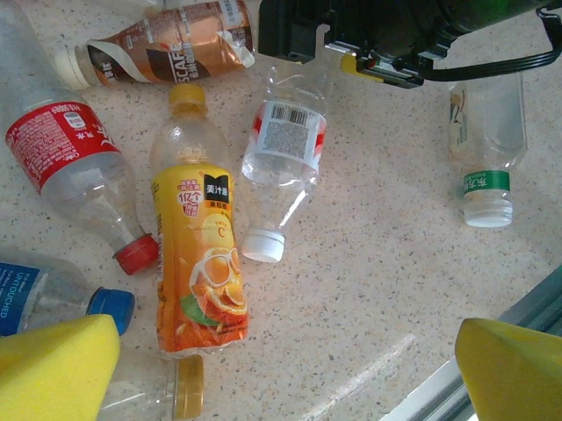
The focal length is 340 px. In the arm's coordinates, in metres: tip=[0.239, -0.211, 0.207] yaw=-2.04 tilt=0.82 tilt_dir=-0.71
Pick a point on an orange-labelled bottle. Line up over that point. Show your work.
Orange-labelled bottle: pixel (200, 254)
Going straight down, the gripper lands at: (234, 327)
Error right in the picture ≈ -0.024 m
Error up in the picture ≈ 0.046 m
Picture right, in the arm's axes = (cos(yaw), sin(yaw)) = (cos(-2.04), sin(-2.04)) = (-0.452, -0.892)
Picture up, in the arm's axes = (-sin(yaw), cos(yaw)) = (0.892, -0.452)
Move = error right × picture right + error up × picture up = -0.024 × (-0.452, -0.892) + 0.046 × (0.892, -0.452) = (0.052, 0.001) m
Goal = tip + move = (0.239, -0.211) + (0.052, 0.001) = (0.291, -0.210) m
Distance to move = √(0.052² + 0.001²) = 0.052 m
Lined up before moving (within 0.02 m)? 0.052 ≥ 0.02, so no
